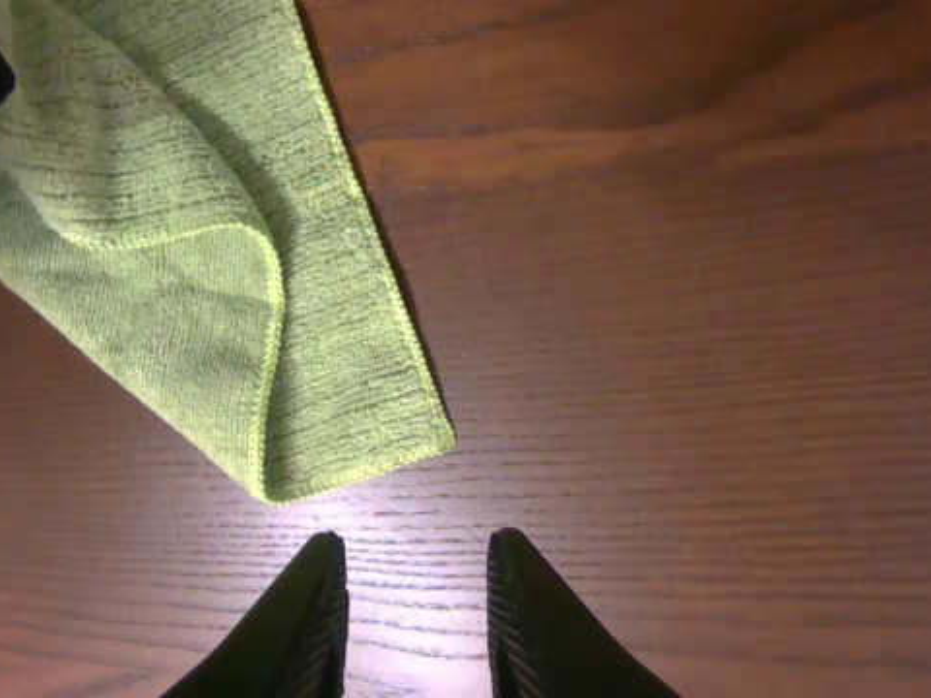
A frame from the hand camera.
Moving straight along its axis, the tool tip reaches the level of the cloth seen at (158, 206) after 14.4 cm.
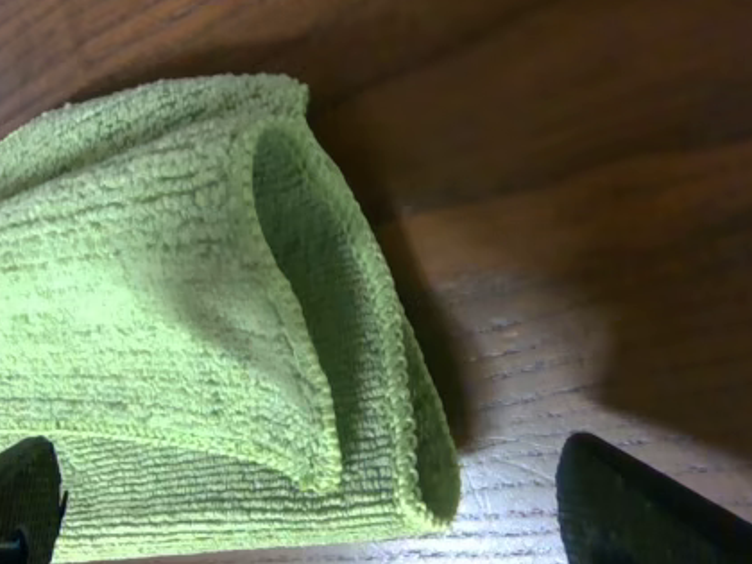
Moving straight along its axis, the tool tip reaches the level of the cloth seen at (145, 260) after 3.0 cm.
